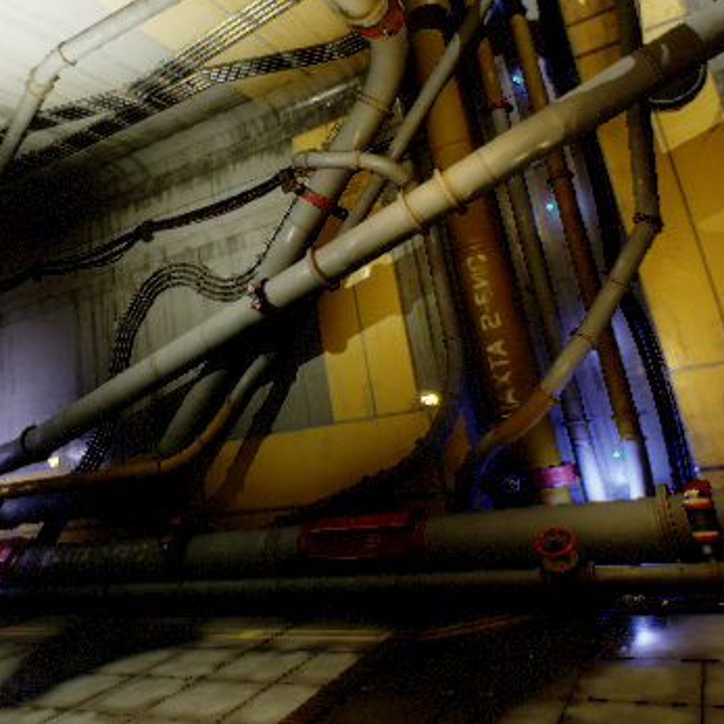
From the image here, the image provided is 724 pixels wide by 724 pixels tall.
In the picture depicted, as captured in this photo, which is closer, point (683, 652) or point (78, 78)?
point (683, 652)

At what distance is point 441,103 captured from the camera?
888 cm

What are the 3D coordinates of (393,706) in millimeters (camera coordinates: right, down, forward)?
(170, 2243, 5042)

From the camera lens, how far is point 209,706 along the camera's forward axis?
5444mm

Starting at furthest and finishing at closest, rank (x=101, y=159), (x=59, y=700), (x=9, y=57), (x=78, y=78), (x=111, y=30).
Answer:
(x=101, y=159)
(x=78, y=78)
(x=9, y=57)
(x=111, y=30)
(x=59, y=700)

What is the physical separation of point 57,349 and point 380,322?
22.1ft

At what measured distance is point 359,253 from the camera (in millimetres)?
8384

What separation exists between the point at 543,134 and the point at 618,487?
4.27 meters

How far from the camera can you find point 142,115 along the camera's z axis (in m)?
9.79

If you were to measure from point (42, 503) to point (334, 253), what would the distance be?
6.90 metres

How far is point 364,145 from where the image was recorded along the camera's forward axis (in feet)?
29.7

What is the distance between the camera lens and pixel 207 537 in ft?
30.8

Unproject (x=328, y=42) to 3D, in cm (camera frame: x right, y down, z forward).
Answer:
(-47, -455, 884)

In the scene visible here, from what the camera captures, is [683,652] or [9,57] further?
[9,57]

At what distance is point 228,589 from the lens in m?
8.50

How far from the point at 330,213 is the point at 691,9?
5106mm

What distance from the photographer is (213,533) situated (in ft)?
31.1

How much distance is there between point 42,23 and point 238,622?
7.40 metres

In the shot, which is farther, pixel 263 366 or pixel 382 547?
pixel 263 366

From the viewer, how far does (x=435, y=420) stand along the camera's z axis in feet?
29.2

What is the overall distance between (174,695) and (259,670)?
730mm

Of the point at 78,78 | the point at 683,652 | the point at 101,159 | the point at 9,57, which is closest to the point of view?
the point at 683,652

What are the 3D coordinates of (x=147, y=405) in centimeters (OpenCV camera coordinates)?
(-369, 68, 1137)
